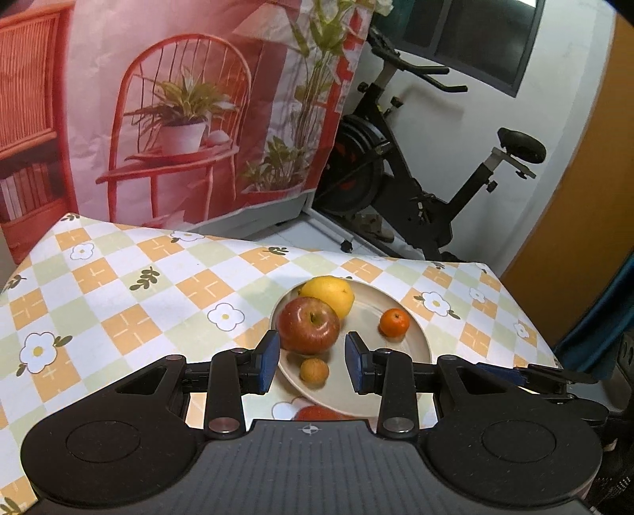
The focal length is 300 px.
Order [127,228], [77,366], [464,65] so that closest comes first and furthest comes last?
1. [77,366]
2. [127,228]
3. [464,65]

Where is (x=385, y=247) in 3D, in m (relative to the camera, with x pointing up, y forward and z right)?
(0.097, 1.407, 0.363)

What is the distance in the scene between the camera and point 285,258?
453 mm

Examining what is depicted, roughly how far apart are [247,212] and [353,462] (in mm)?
1117

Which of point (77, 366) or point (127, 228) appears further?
point (127, 228)

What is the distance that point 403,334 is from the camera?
362mm

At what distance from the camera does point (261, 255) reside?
44.2cm

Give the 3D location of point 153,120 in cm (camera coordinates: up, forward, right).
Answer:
(36.2, 58.8, -38.5)

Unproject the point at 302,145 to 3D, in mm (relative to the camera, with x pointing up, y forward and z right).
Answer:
(479, 1097, -30)

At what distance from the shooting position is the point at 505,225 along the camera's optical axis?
120.9cm

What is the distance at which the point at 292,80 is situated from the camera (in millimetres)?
846

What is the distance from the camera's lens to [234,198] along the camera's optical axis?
3.283 feet

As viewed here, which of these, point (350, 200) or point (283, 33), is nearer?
point (283, 33)

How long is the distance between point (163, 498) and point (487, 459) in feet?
0.20

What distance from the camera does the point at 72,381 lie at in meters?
0.21

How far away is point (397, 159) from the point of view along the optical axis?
1181 mm

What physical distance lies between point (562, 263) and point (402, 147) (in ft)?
3.30

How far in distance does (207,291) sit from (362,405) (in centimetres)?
22.9

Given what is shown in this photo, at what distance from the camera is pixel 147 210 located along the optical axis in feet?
2.40

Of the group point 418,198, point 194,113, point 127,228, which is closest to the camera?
point 127,228

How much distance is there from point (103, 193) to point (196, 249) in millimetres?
422

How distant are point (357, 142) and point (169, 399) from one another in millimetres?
1326

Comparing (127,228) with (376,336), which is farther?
(127,228)
